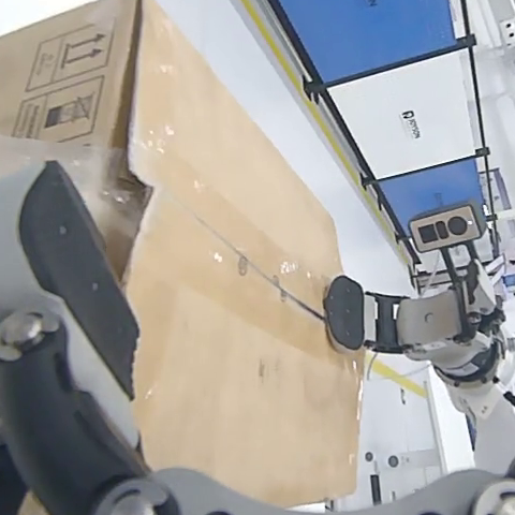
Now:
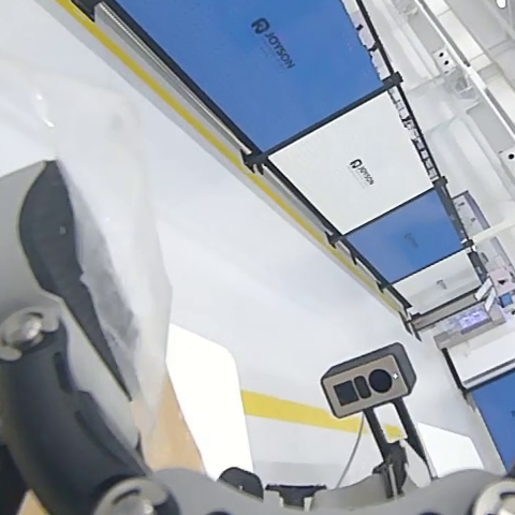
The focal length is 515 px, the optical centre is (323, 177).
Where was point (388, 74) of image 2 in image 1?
[464, 35]
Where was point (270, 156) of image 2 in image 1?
[330, 88]
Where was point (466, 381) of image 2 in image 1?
hidden
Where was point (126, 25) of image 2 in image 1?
out of view
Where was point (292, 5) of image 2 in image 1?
out of view
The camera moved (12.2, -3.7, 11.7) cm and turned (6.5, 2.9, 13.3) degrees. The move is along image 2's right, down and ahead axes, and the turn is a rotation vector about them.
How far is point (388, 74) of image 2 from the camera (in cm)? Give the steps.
Same point in image 1: (464, 35)
Lens distortion: small
Corrected for the turn = (464, 35) rotated by (-6.5, -2.9, -13.3) degrees = (405, 73)
Shift in x = 405 - 388 = 17 px
Pixels from centre = 405 - 323 = 82 px
Depth = (focal length * move right - pixels from centre * move ahead) / shift = (515 * 12.2 - 82 * 11.7) / 17 = (6283 - 959.4) / 17 = 5323.6 / 17 = 313.2 cm
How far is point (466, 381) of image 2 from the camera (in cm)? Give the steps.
Same point in image 1: hidden, so can't triangulate
Estimated depth: about 588.6 cm
